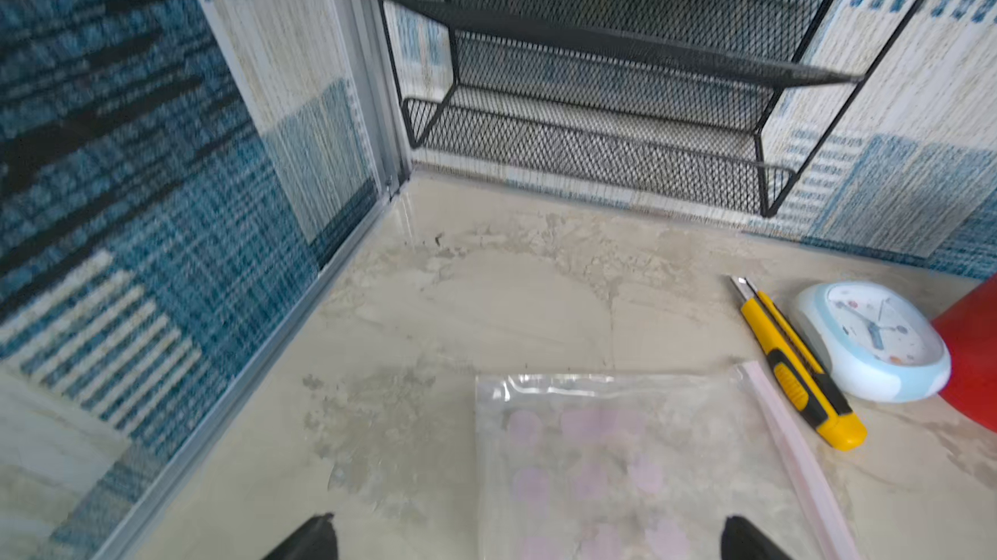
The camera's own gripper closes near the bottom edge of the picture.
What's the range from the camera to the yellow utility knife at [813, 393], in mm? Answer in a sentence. The distance between the lens and the yellow utility knife is 287 mm.
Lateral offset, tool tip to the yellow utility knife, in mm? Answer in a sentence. Seen from the wrist camera, the yellow utility knife is offset from the fingertips by 216 mm right.
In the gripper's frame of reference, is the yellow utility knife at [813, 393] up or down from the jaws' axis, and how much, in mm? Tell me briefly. Move 86 mm down.
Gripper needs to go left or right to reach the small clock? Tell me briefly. The small clock lies to the gripper's right.
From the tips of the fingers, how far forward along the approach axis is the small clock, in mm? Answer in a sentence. The fingertips would come level with the small clock after a forward move of 195 mm.
